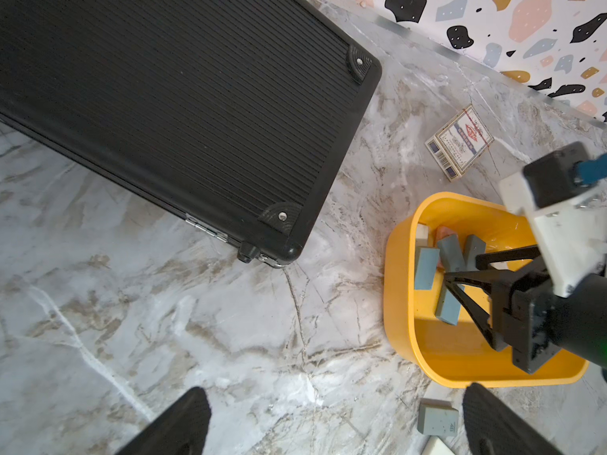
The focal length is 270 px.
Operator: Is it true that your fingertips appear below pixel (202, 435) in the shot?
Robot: No
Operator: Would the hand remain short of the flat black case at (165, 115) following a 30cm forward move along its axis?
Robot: No
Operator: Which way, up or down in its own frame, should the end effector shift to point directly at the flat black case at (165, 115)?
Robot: Up
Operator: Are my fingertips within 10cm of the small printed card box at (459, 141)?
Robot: No
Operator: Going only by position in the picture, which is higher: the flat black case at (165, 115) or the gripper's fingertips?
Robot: The flat black case at (165, 115)
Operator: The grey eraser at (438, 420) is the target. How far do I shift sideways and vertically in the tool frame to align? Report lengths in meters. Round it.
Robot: 0.10m right, then 0.19m down
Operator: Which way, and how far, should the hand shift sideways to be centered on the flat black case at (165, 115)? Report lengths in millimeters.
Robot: 116mm left
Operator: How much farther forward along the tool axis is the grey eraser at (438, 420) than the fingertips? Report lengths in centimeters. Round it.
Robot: 11cm
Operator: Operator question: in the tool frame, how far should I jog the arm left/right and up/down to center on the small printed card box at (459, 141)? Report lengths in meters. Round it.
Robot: 0.15m right, then 0.05m up
